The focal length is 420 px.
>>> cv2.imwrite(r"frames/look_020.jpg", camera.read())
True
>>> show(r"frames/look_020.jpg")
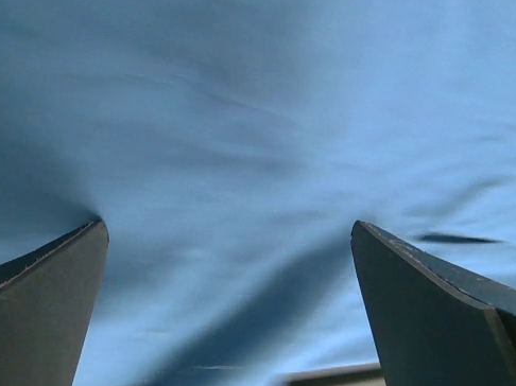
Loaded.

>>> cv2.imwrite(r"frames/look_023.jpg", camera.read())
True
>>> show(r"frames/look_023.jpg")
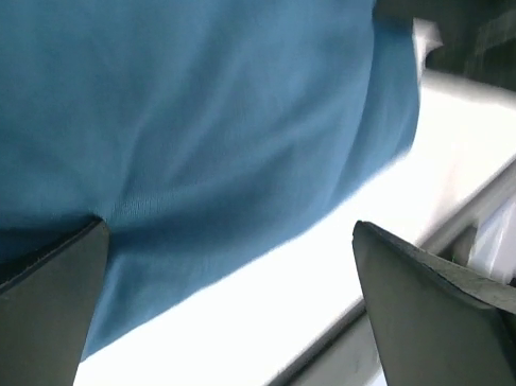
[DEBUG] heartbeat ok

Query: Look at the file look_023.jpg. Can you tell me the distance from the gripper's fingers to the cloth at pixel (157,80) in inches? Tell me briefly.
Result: My estimate: 2.3 inches.
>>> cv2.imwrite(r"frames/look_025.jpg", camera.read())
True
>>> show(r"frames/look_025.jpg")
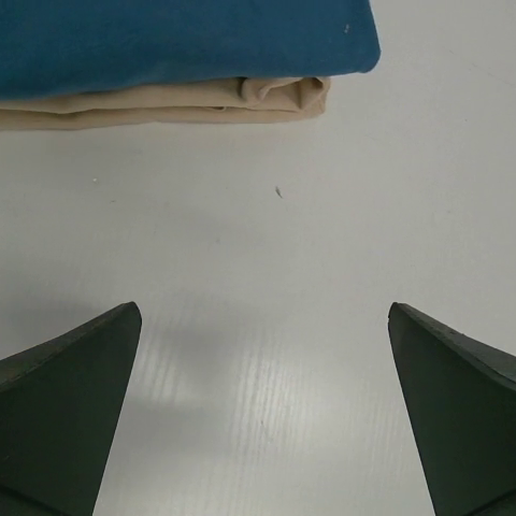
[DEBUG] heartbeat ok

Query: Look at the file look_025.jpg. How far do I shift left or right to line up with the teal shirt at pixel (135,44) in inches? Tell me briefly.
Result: Something like 2.3 inches left.
